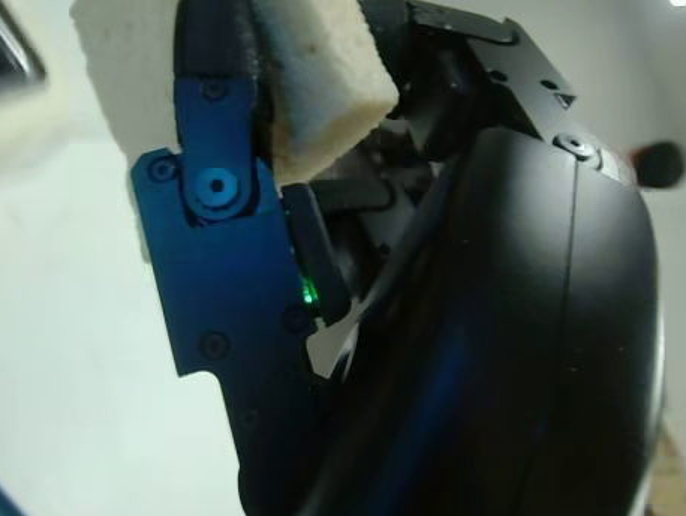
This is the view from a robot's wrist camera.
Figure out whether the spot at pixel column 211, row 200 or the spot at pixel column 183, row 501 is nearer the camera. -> The spot at pixel column 211, row 200 is closer.
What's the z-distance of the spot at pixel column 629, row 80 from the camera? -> Approximately 343.8 cm.
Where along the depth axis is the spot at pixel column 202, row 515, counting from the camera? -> Depth: 50.5 cm.
